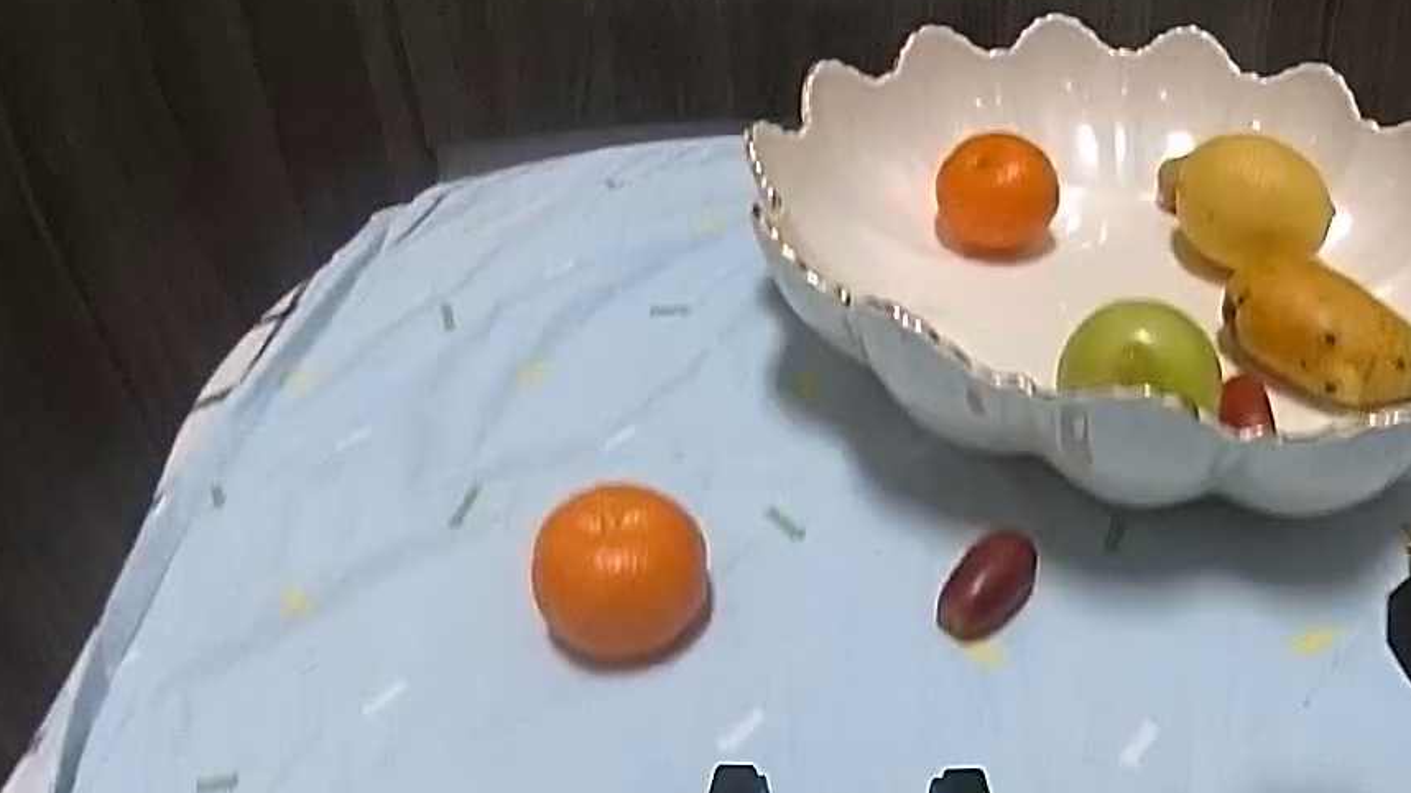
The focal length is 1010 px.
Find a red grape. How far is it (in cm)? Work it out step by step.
Position in the image: (987, 581)
Endpoints: (952, 637), (1027, 534)
Size in the image = sqrt((1027 - 952)^2 + (637 - 534)^2) = 127 px
Real size: about 3.4 cm
Distance = focal length * real size / size in the image = 1010 * 3.4 / 127 = 27.0 cm
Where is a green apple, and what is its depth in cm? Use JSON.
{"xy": [1135, 351], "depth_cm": 26.5}
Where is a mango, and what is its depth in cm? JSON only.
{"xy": [1329, 334], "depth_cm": 29.2}
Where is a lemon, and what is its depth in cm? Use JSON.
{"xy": [1255, 199], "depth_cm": 33.1}
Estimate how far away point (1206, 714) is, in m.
0.239
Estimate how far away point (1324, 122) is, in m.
0.373
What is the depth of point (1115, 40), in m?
0.549
